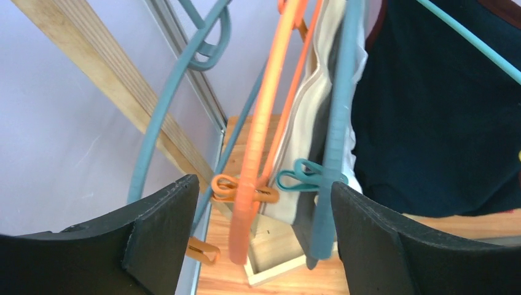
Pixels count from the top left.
### Ignoring left-right and up-down, how far ahead of the fingers along the gripper's pointing direction is the orange clip near (264, 195)? [inches] Return JSON.
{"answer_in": 1.2}

### How far in front of the tool tip does the pale brief near (308, 136) sit along the tool axis, ignoring sideways offset? [inches] Return JSON.
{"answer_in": 3.9}

### If the end effector travels 2.4 inches straight along where it's pointed, does it stop short of the teal clip near (304, 177)? Return JSON.
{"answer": false}

### My fingers vs the teal clip near (304, 177): how far apart, left to right? [inches] Return JSON. Use signs: + is right.
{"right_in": 1.2}

